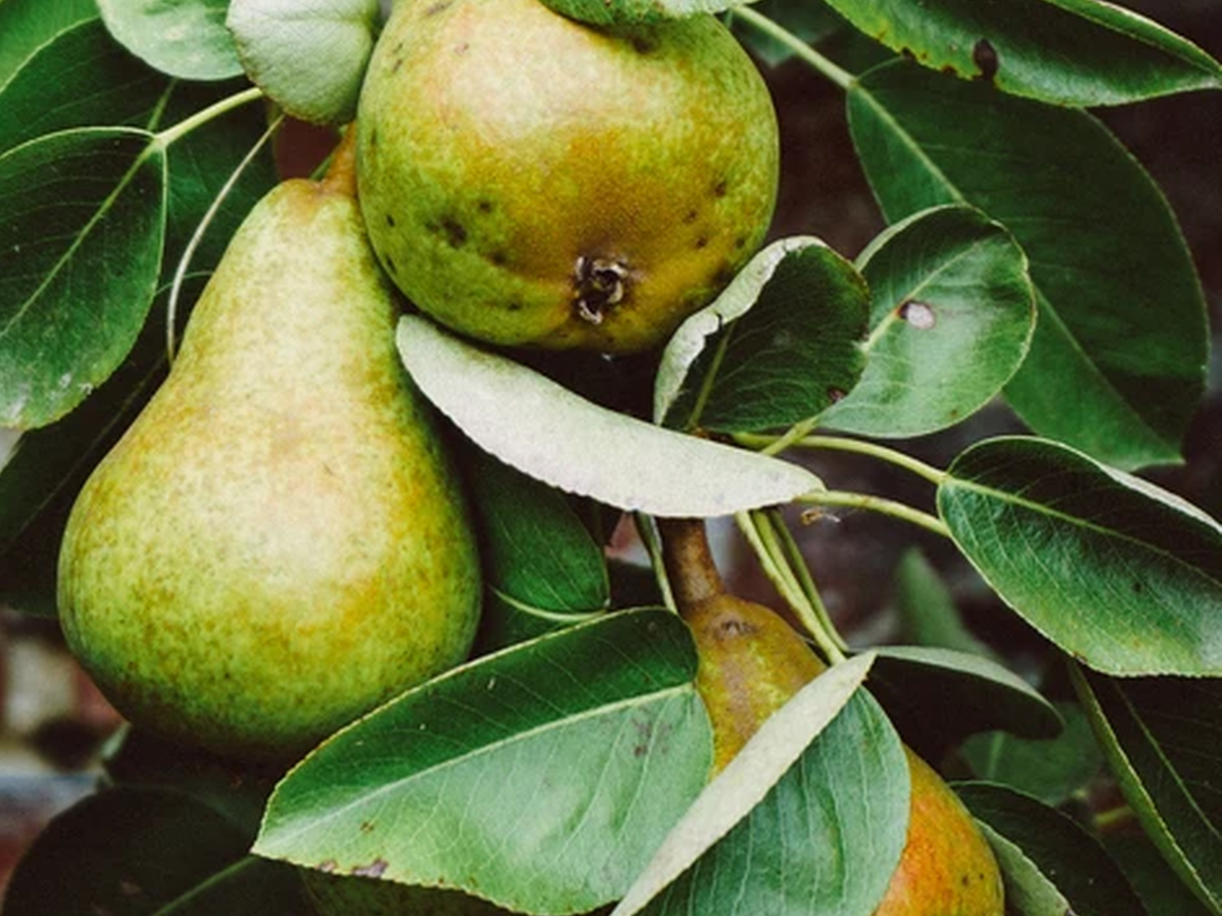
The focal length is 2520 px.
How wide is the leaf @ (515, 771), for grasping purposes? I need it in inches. 1.6
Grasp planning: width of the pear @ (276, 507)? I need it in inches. 2.5
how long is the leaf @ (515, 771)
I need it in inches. 2.9
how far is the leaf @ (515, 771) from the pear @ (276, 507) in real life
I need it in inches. 2.2
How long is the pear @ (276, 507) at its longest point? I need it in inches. 4.0
